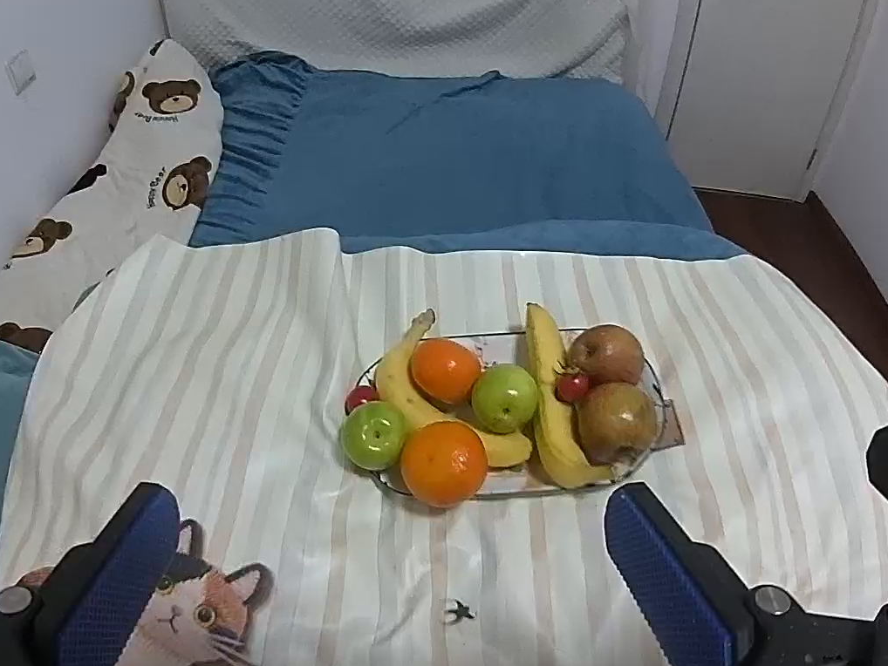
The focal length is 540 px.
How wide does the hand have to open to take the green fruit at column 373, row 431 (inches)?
2

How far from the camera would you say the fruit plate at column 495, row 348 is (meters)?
0.50

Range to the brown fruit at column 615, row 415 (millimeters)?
376

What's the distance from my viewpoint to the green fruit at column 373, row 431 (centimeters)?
40

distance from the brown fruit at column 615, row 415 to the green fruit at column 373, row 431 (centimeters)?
19

